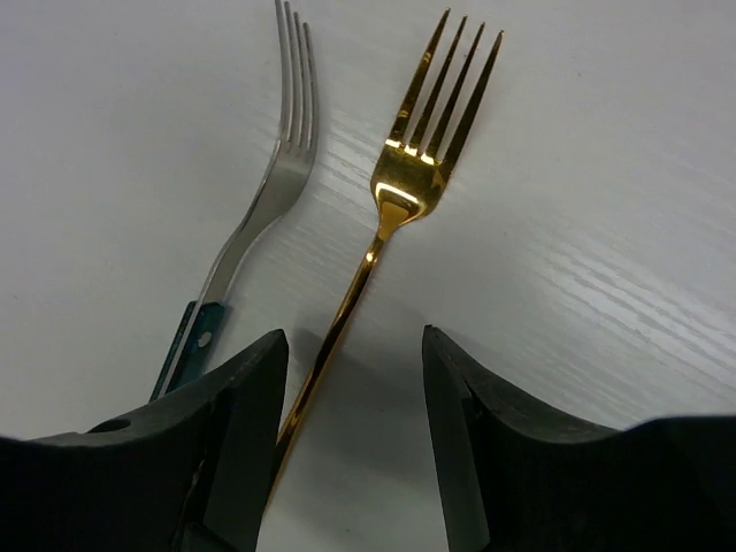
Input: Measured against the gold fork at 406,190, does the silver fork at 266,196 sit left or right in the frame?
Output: left
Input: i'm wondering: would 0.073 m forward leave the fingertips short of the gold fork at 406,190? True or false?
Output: false
